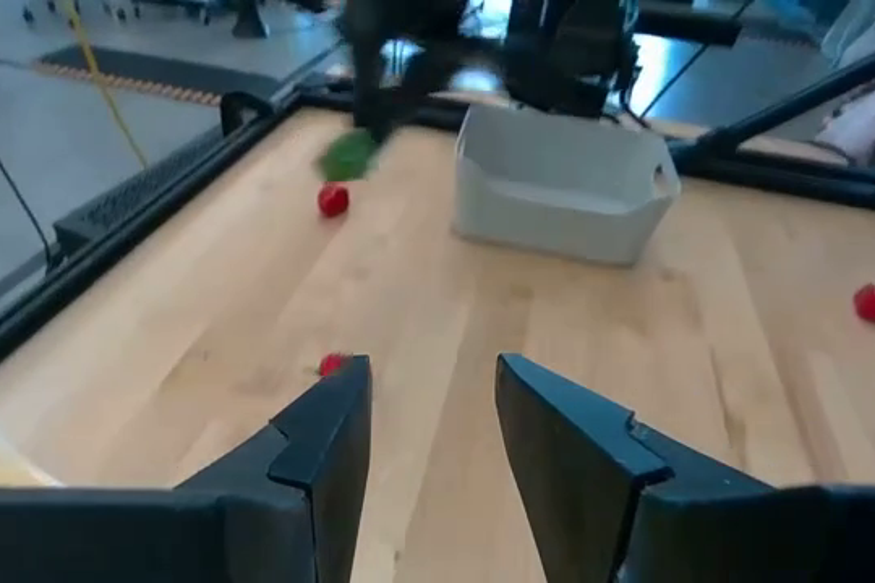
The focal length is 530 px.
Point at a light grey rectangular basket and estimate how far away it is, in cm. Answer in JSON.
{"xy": [567, 188], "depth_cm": 56.0}
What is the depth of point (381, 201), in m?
0.55
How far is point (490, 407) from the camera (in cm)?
35.5
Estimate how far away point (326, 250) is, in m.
0.48
